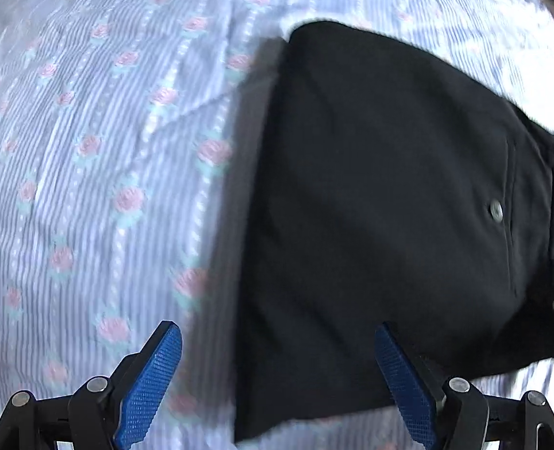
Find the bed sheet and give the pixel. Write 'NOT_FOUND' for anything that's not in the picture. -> (87, 189)
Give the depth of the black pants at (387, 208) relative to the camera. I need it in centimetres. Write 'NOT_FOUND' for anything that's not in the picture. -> 19 cm
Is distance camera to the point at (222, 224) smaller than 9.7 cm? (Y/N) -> N
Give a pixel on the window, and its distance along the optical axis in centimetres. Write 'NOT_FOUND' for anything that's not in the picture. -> NOT_FOUND
